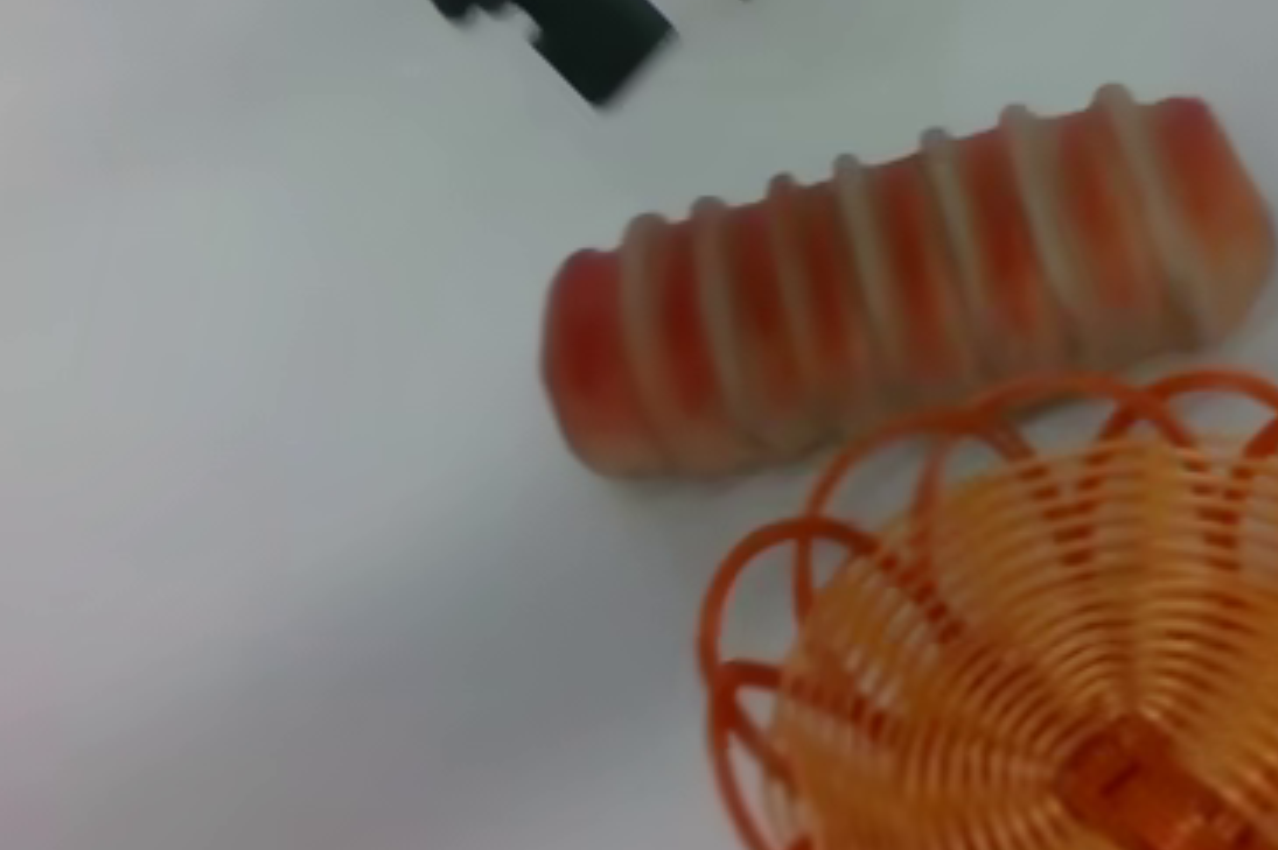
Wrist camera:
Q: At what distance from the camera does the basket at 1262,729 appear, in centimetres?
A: That's 38.2 cm.
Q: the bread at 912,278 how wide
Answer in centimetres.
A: It measures about 5.8 cm.
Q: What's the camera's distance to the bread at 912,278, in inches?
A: Roughly 18.2 in.
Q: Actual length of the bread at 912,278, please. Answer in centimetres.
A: About 16.4 cm, I think.
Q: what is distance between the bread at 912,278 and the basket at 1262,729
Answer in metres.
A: It's about 0.124 m.
